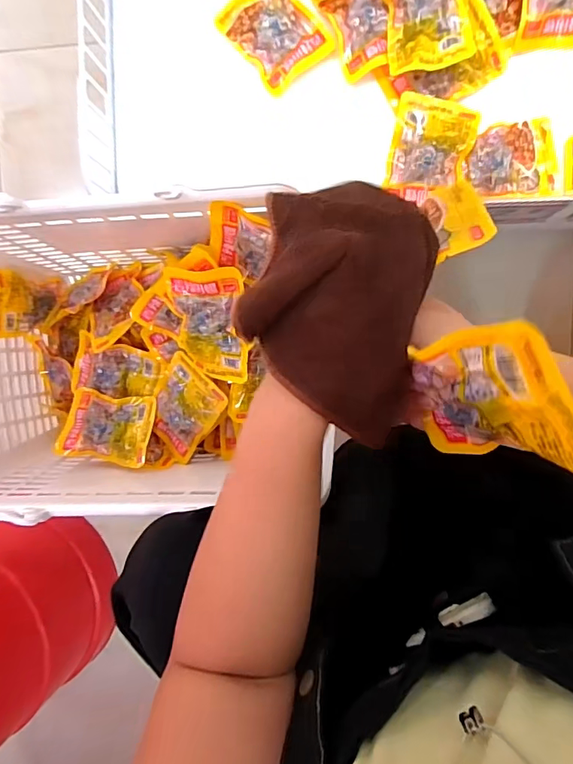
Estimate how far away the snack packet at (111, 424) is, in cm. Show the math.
Endpoints: (66, 418), (151, 434)
Actual size ≈ 10.5 cm
Size in pixels = sqrt((151 - 66)^2 + (434 - 418)^2) = 86 px
Focal length ≈ 470 px
Distance from the camera = focal length * actual size / size in pixels = 470 * 10.5 / 86 = 57.4 cm
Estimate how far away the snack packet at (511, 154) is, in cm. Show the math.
Endpoints: (465, 162), (556, 162)
Actual size ≈ 9.6 cm
Size in pixels = 556 - 465 = 91 px
Distance from the camera = focal length * actual size / size in pixels = 470 * 9.6 / 91 = 49.6 cm
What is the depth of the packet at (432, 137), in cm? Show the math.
Endpoints: (421, 94), (401, 193)
Actual size ≈ 10.6 cm
Size in pixels = sqrt((421 - 401)^2 + (193 - 94)^2) = 101 px
Distance from the camera = focal length * actual size / size in pixels = 470 * 10.6 / 101 = 49.3 cm
